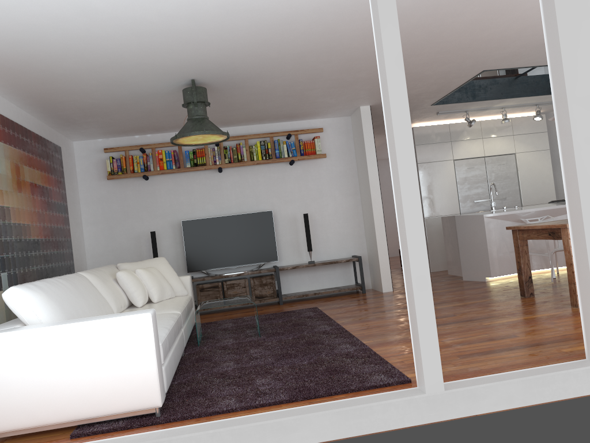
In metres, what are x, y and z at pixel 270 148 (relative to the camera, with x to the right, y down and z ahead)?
(-0.34, -1.00, 7.04)

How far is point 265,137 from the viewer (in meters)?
7.10

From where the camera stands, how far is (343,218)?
7.33m

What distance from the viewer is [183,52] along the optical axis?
13.7ft

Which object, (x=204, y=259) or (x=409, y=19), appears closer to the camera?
(x=409, y=19)

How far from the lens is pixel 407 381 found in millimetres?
2954

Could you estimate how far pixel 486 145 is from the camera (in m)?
8.69

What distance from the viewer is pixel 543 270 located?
6894 mm

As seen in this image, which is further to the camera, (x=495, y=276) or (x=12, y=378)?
(x=495, y=276)

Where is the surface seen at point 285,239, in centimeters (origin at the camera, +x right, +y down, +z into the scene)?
(-13, 25, 721)

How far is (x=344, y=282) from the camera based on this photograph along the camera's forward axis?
23.9 ft

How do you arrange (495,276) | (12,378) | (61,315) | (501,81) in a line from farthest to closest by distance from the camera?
1. (501,81)
2. (495,276)
3. (61,315)
4. (12,378)

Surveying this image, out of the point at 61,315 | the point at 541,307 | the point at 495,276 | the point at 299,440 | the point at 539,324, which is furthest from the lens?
the point at 495,276

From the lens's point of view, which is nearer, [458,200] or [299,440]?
[299,440]

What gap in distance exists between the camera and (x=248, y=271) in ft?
22.4

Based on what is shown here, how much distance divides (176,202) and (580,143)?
217 inches

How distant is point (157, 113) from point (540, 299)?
15.1 feet

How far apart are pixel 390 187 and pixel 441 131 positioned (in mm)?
4665

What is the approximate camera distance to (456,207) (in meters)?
8.58

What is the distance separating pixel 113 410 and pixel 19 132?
3381 millimetres

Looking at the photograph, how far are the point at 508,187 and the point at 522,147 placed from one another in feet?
2.41

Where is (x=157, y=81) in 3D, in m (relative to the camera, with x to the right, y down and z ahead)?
(-1.30, -1.32, 4.82)

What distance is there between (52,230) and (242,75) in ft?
8.91
